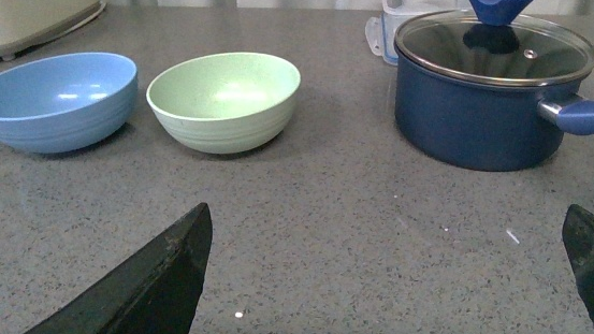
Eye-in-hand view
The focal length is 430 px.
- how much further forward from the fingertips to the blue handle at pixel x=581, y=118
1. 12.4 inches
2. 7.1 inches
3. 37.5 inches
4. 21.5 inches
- 2
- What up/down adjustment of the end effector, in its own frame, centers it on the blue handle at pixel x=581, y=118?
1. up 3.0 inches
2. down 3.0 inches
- 2
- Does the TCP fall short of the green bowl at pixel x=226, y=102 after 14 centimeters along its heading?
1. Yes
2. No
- 1
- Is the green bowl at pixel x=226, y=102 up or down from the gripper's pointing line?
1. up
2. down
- 2
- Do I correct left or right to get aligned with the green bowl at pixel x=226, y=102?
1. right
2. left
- 2
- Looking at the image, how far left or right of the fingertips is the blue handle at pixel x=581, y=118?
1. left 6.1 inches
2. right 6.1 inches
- 2
